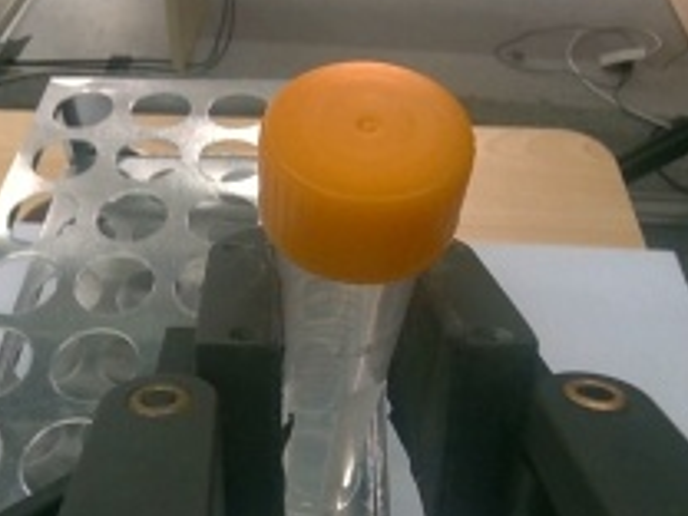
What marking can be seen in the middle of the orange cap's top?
There is a small round dimple at its centre.
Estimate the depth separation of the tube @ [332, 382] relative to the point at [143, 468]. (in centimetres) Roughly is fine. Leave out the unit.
3
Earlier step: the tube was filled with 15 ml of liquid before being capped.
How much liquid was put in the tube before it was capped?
15 ml
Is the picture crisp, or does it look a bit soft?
It looks a bit soft and grainy, with little fine detail.
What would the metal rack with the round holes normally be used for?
Holding tubes upright
